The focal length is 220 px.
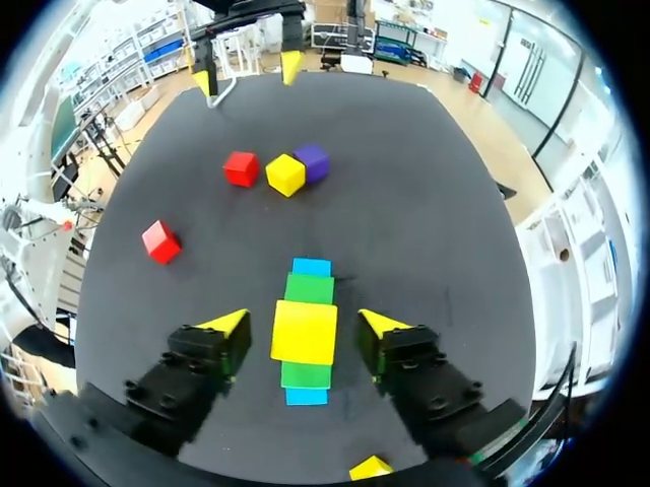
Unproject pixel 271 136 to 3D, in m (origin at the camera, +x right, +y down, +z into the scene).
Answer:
(-0.058, -0.148, 0.291)

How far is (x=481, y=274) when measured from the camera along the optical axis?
19.7cm

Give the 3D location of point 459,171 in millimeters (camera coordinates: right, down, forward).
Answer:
(237, -103, 271)

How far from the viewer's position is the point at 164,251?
18.9cm

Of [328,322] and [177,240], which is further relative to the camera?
[177,240]

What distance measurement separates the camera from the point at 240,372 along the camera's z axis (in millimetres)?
157

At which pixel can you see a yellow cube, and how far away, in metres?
(303, 331), 0.096 metres

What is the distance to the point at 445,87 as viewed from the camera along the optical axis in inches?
89.96

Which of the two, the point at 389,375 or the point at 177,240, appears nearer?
the point at 389,375

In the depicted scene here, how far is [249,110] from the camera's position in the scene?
33.0 cm

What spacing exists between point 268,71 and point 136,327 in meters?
3.045

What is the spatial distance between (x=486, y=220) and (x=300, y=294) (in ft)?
0.932

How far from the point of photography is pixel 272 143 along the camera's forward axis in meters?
0.283

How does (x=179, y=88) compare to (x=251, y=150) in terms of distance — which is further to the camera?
(x=179, y=88)

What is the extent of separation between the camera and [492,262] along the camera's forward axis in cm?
20.3

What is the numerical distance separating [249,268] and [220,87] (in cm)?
46.3

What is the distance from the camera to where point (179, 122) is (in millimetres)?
330

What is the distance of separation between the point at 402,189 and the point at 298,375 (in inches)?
9.25
